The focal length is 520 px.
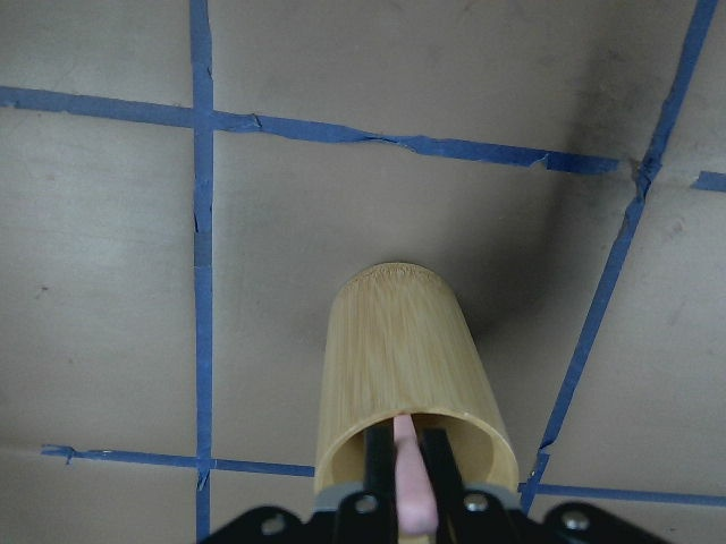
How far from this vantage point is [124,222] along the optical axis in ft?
0.948

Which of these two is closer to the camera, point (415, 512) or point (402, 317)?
point (415, 512)

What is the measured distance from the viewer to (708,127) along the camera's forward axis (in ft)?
0.889

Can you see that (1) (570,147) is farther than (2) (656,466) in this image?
No

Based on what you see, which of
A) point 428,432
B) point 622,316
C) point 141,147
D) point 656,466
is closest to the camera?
point 428,432

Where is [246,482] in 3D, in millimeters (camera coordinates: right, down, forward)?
(-88, 154, 376)

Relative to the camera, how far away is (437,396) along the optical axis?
0.194 meters

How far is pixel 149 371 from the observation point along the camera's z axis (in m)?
0.333

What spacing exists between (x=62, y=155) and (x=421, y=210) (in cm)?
19.1

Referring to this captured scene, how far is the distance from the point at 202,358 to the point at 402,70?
0.684 feet

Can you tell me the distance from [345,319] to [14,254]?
19.4 cm

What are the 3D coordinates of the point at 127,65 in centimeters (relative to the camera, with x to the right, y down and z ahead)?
(-11.8, -9.9, 25.4)

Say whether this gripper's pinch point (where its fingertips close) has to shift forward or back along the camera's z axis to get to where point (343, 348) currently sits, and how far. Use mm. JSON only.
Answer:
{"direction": "forward", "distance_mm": 86}

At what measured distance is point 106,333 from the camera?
12.60 inches

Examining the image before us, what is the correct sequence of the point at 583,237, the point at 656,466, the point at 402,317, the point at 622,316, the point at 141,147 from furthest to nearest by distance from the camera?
the point at 656,466 → the point at 622,316 → the point at 583,237 → the point at 141,147 → the point at 402,317

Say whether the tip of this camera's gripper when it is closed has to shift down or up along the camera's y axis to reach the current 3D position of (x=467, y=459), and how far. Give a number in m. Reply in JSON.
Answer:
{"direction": "down", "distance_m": 0.028}

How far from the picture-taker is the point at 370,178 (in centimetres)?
28.0

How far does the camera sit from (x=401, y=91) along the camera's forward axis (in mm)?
261

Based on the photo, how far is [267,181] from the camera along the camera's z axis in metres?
0.280

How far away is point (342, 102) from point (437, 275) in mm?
110

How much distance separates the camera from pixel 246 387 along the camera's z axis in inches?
13.35

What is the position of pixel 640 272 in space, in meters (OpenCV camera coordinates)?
(0.159, 0.002, 0.307)

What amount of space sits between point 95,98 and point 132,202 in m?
0.055

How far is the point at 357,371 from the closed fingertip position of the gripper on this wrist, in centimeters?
6.3

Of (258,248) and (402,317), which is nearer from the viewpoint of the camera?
(402,317)

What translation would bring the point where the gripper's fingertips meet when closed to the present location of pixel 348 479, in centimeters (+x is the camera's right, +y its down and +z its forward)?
(-2.0, 3.5, 7.6)

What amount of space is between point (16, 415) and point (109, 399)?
0.217 feet
